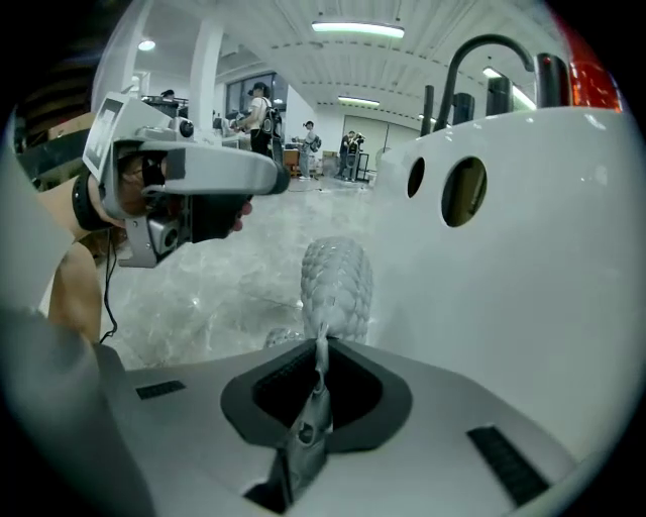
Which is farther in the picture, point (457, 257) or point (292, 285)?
point (292, 285)

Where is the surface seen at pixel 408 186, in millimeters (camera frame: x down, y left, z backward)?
(-226, -253, -386)

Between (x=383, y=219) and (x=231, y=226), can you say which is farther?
(x=383, y=219)

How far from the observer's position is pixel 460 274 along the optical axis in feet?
0.519

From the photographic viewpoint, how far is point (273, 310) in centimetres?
51.1

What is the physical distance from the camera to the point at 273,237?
939 mm

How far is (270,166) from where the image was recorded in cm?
9.6

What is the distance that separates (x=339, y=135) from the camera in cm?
479.5

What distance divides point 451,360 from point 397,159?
65.2 centimetres

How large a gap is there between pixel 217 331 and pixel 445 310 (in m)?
0.582

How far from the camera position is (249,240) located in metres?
0.881

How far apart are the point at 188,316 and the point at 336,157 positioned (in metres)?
6.045

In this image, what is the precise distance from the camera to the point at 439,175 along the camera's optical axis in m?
0.223

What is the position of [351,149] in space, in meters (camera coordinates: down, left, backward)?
(-3.750, -0.972, -4.321)

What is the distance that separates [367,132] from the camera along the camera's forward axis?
4.566 metres

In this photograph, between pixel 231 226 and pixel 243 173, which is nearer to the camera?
pixel 243 173

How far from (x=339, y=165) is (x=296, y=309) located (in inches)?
227.04
